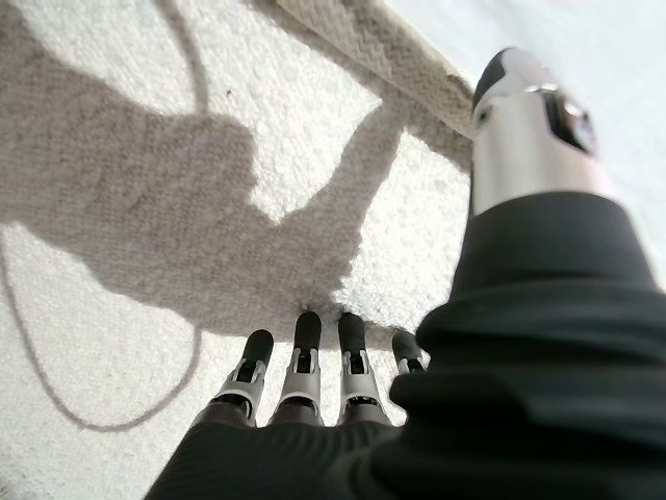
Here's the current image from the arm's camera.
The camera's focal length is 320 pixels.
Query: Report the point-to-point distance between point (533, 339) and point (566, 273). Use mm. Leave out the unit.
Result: 12
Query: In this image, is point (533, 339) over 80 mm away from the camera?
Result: no
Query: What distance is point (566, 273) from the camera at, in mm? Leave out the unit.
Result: 52
